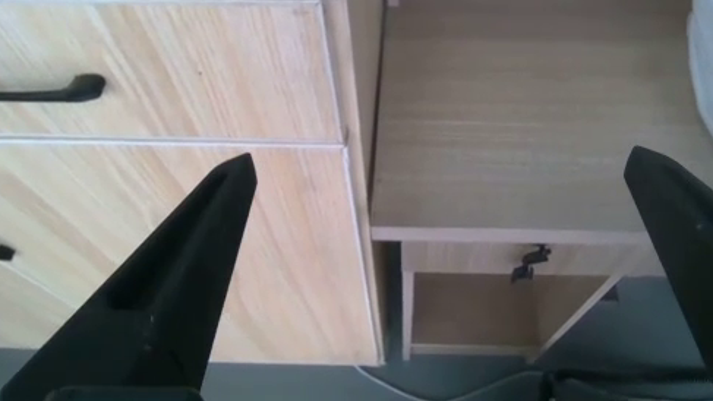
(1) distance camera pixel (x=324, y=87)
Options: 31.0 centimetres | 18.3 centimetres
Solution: 31.0 centimetres
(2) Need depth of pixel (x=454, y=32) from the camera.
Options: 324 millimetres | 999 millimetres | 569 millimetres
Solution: 569 millimetres
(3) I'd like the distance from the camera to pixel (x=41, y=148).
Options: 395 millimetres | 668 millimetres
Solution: 395 millimetres
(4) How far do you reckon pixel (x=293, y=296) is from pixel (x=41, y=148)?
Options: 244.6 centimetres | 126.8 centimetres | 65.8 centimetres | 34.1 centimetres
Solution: 34.1 centimetres
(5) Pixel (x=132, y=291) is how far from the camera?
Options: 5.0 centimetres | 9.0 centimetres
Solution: 9.0 centimetres
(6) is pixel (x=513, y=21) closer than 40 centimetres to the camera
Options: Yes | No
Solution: No
